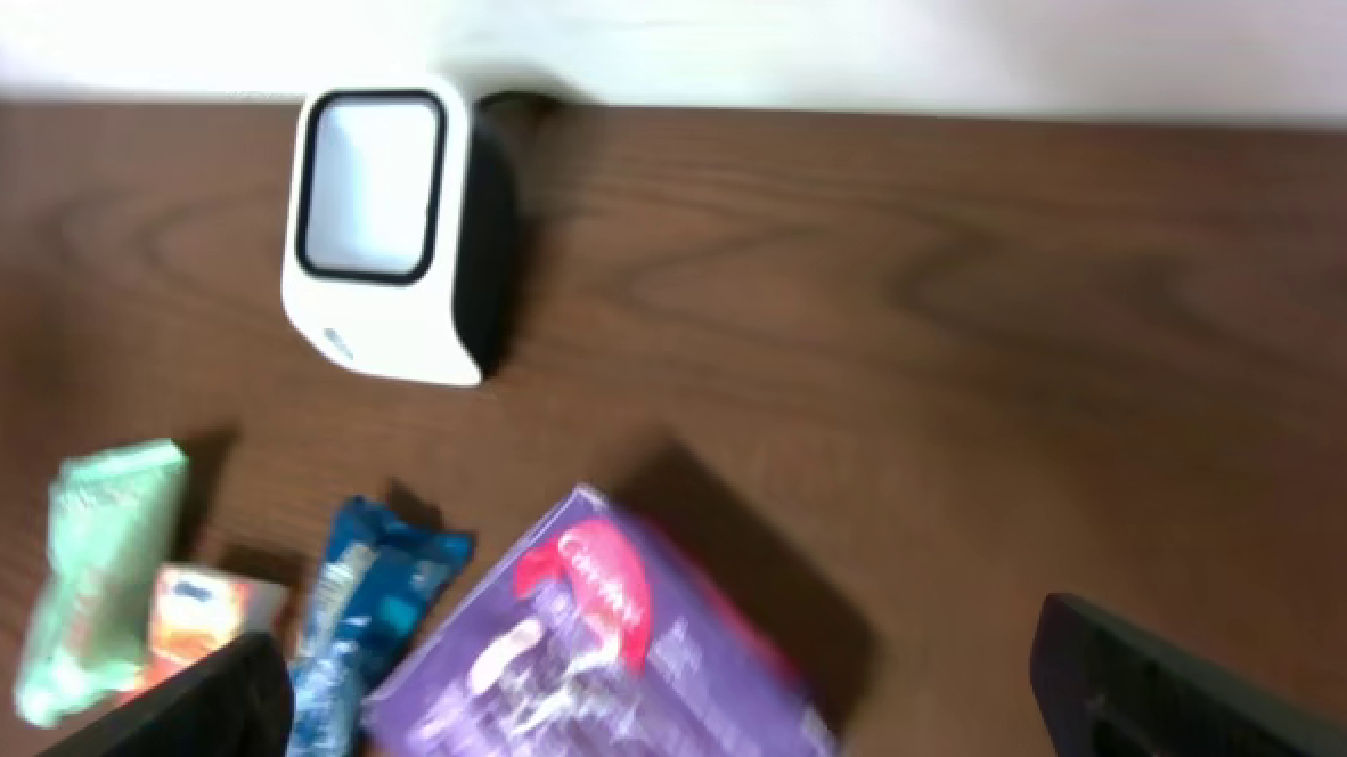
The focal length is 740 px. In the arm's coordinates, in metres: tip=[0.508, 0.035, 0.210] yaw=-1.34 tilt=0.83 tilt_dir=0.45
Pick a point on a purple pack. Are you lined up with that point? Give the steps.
Purple pack: pixel (591, 698)
Where the gripper would land if lowered vertically: (749, 694)
Gap right in the image ~ -0.050 m
Gap up in the image ~ -0.003 m
Image right, in the arm's axes = (cos(yaw), sin(yaw)) = (cos(-1.34), sin(-1.34)) = (0.229, -0.973)
Image up, in the arm's axes = (-sin(yaw), cos(yaw)) = (0.973, 0.229)
Move = gap right * image right + gap up * image up = -0.050 * (0.229, -0.973) + (-0.003) * (0.973, 0.229) = (-0.014, 0.048) m
New position = tip + move = (0.508, 0.035) + (-0.014, 0.048) = (0.494, 0.083) m
Length of the move = sqrt((-0.014)**2 + 0.048**2) = 0.050 m
Lined up (within 0.02 m)? 0.050 >= 0.02, so no
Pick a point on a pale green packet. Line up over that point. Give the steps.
Pale green packet: pixel (115, 491)
Where the gripper would land if lowered vertically: (749, 694)
Gap right in the image ~ -0.298 m
Gap up in the image ~ 0.086 m
Image right, in the arm's axes = (cos(yaw), sin(yaw)) = (cos(-1.34), sin(-1.34)) = (0.229, -0.973)
Image up, in the arm's axes = (-sin(yaw), cos(yaw)) = (0.973, 0.229)
Move = gap right * image right + gap up * image up = -0.298 * (0.229, -0.973) + 0.086 * (0.973, 0.229) = (0.015, 0.310) m
New position = tip + move = (0.508, 0.035) + (0.015, 0.310) = (0.523, 0.345) m
Length of the move = sqrt(0.015**2 + 0.310**2) = 0.310 m
Lined up already (within 0.02 m)? 0.310 >= 0.02, so no
